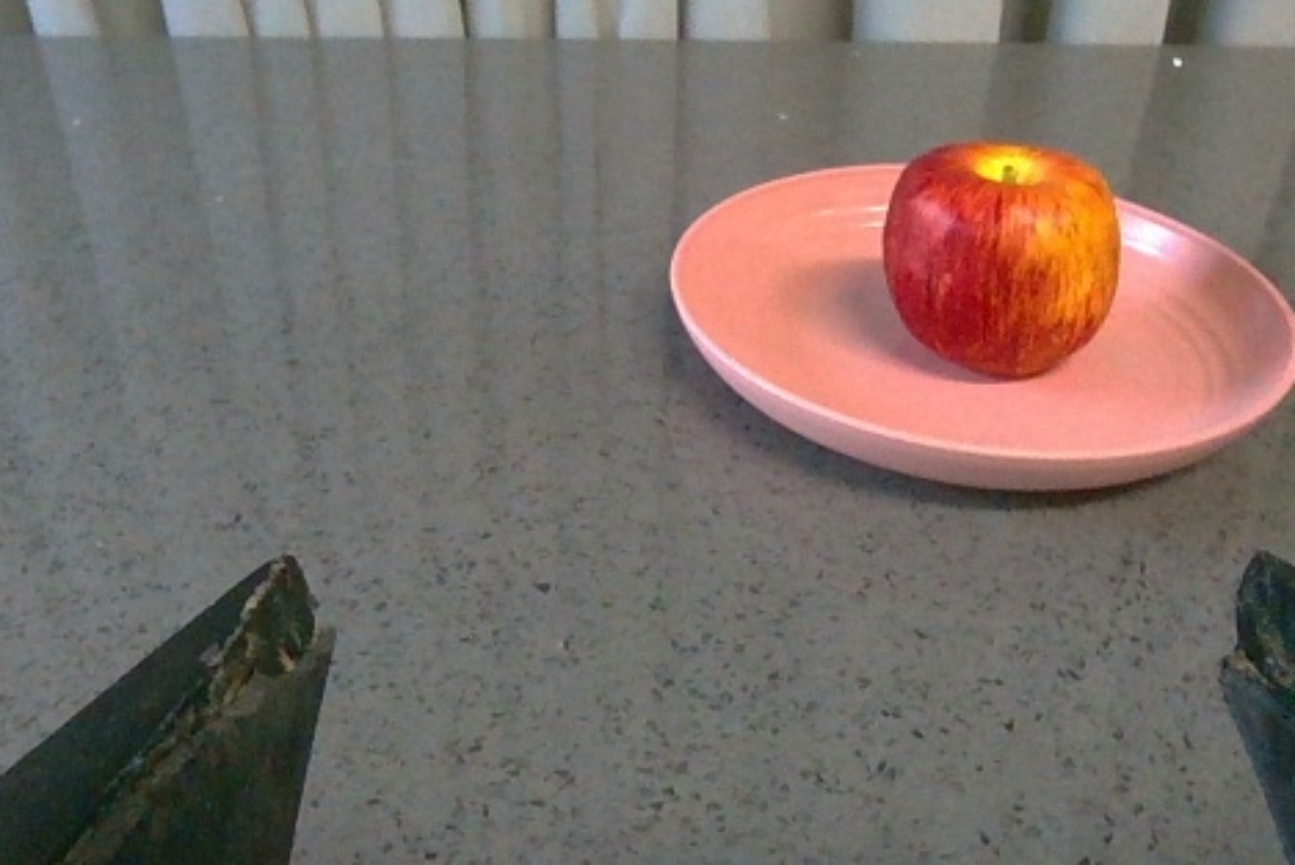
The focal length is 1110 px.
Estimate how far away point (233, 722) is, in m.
0.082
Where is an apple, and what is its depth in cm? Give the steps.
Pixel: (1003, 239)
Edge pixels: (884, 259), (1119, 259)
Size in pixels = 1119 - 884 = 235 px
Actual size ~ 6.8 cm
Depth = focal length * actual size / size in pixels = 1110 * 6.8 / 235 = 32.1 cm
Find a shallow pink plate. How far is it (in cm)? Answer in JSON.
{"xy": [777, 274], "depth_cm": 39.8}
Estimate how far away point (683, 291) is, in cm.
34.6
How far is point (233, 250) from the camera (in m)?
0.438
